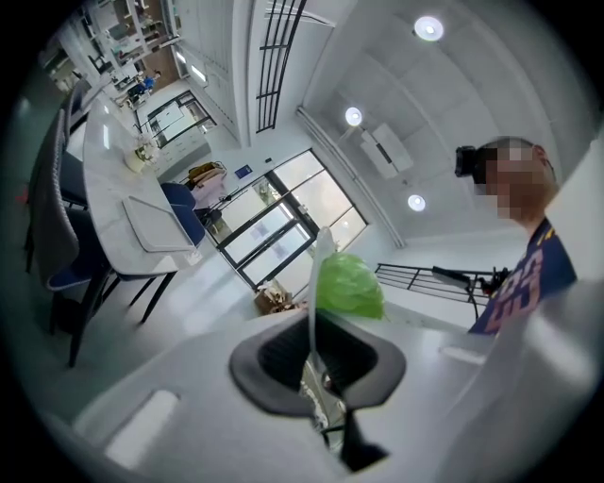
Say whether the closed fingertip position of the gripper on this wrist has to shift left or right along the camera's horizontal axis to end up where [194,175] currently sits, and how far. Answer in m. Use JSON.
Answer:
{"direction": "left", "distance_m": 2.921}

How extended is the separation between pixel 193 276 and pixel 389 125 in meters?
7.57

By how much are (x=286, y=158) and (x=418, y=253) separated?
5552 millimetres

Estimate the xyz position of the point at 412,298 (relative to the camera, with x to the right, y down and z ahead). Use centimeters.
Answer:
(265.0, 151.3, 304.1)

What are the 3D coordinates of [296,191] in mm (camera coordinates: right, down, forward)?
(-435, -1676, 4718)

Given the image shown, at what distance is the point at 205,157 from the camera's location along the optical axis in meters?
3.48

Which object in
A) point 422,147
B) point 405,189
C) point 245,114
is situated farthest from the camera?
point 405,189

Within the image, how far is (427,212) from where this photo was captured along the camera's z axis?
4342 mm

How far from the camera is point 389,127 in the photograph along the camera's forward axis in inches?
122.27

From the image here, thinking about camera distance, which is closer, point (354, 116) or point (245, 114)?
point (245, 114)

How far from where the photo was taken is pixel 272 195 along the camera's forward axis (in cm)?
444.6

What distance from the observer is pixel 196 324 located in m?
3.18

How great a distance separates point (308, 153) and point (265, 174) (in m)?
1.91

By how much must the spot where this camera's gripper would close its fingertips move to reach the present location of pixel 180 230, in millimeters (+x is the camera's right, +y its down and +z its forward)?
(-774, -108, 568)

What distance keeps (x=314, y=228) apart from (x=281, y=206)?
4.402ft

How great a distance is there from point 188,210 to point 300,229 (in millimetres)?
3893

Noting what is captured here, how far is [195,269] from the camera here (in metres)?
3.36

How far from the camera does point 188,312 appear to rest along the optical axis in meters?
3.14

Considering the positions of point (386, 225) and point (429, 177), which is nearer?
point (429, 177)

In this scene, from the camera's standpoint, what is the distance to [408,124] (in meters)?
3.13

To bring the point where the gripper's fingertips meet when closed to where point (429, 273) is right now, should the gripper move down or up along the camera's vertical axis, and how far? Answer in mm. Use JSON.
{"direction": "down", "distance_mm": 872}

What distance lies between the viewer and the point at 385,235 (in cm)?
536.4

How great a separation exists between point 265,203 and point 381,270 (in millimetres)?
4644

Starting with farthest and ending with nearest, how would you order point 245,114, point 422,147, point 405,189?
point 405,189, point 422,147, point 245,114

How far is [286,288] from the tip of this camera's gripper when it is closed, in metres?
4.62

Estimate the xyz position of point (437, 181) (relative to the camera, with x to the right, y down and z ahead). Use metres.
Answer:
(4.134, -1.890, 3.498)

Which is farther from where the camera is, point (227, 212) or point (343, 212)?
point (343, 212)
